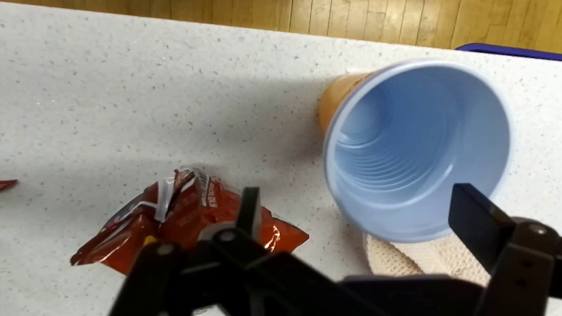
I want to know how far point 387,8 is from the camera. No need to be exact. I'd say 108 cm.
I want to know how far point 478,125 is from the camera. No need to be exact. I'd say 18 cm.
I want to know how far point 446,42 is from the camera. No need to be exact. I'd say 112 cm.
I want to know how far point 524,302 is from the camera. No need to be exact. I'd say 7 cm.
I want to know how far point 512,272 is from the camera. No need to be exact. I'd say 9 cm.
